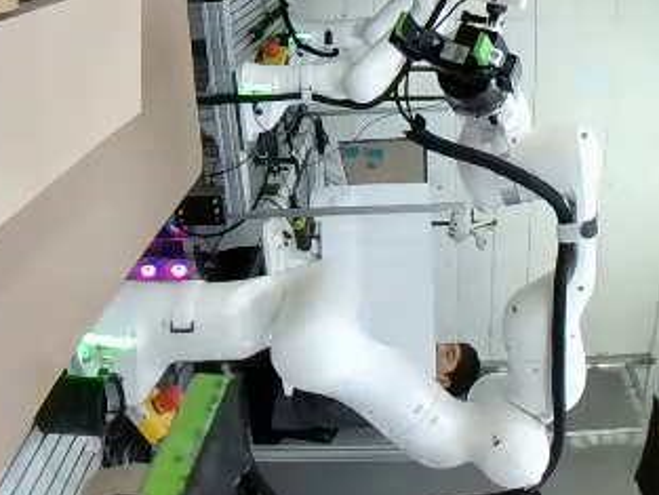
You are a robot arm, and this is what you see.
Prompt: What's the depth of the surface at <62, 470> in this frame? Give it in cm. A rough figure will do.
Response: 97cm from the camera.

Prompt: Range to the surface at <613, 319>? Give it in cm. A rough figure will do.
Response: 396cm from the camera.

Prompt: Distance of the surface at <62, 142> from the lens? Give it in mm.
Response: The camera is 514mm from the surface at <62, 142>.

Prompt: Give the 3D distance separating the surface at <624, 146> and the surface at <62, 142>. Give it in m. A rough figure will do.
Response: Roughly 3.45m.

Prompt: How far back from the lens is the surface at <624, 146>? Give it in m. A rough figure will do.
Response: It's about 3.53m away.

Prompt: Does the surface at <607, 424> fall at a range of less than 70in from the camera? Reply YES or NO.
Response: NO

